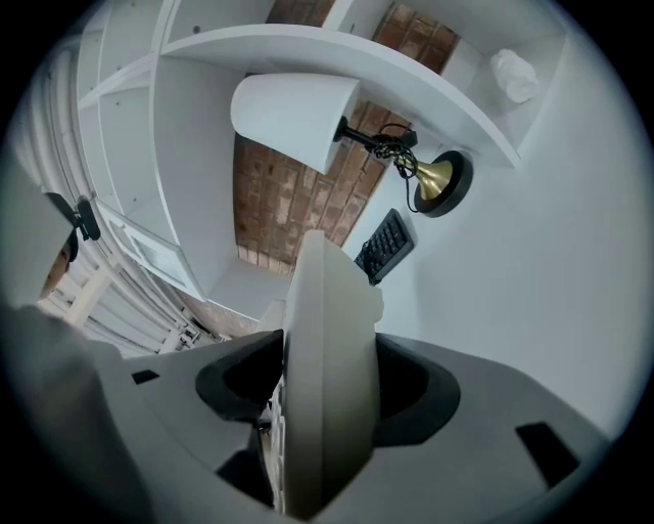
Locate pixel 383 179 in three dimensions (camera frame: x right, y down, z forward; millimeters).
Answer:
(144, -201, 355)

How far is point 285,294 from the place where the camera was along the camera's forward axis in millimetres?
649

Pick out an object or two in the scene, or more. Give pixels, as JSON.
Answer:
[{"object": "telephone", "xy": [325, 358]}]

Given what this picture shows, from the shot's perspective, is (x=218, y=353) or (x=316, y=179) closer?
(x=218, y=353)

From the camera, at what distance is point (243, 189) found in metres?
0.51

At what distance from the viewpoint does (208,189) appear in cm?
34.0

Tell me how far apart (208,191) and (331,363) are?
1.599ft

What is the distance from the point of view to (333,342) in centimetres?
6.9

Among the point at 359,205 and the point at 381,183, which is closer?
the point at 381,183

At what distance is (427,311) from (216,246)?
623 millimetres

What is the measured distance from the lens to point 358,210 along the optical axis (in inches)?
19.73

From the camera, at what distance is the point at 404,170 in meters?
0.23

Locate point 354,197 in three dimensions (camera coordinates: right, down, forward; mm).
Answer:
(87, -198, 472)

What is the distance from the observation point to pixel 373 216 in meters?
0.41

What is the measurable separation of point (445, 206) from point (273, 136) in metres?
0.28

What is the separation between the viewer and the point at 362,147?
0.37 meters

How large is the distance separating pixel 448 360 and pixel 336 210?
514 millimetres

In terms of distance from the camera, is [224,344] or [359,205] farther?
[359,205]
